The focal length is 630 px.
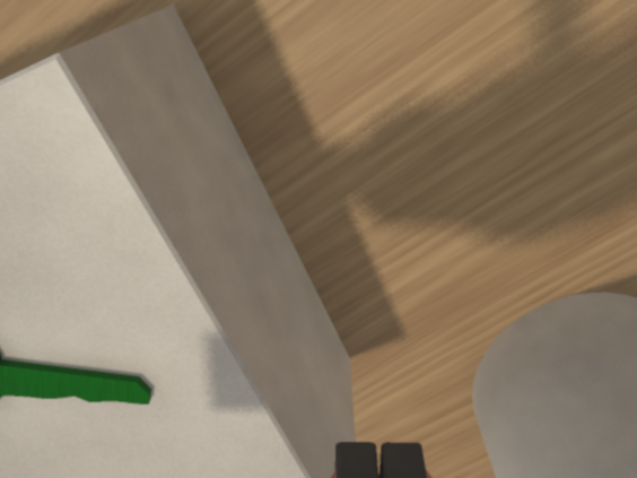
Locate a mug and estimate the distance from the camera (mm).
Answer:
[588, 406], 195 mm

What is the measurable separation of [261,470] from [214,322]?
0.143ft

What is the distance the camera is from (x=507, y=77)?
207 millimetres

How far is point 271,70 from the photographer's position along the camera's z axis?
0.679ft

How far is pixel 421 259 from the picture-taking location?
237mm

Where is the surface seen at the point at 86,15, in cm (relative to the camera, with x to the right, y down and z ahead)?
(-7.4, -7.1, 20.0)

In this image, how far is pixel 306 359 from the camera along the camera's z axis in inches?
7.57

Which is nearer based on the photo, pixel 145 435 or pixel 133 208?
pixel 133 208

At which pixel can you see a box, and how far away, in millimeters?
(144, 286), 132 millimeters

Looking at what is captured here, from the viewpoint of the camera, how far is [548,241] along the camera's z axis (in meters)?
0.23

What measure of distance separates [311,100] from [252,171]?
31 millimetres

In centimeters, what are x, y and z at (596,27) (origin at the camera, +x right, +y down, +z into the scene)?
(9.0, -6.8, 20.0)

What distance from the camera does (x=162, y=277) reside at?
13.1cm

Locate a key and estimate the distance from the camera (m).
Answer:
[41, 381], 0.139 m

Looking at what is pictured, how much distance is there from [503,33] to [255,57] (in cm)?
8.1

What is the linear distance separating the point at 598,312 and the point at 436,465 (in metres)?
0.10

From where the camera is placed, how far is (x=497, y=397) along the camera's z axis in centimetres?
23.4

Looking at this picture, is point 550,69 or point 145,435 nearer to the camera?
point 145,435

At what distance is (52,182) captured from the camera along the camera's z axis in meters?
0.12
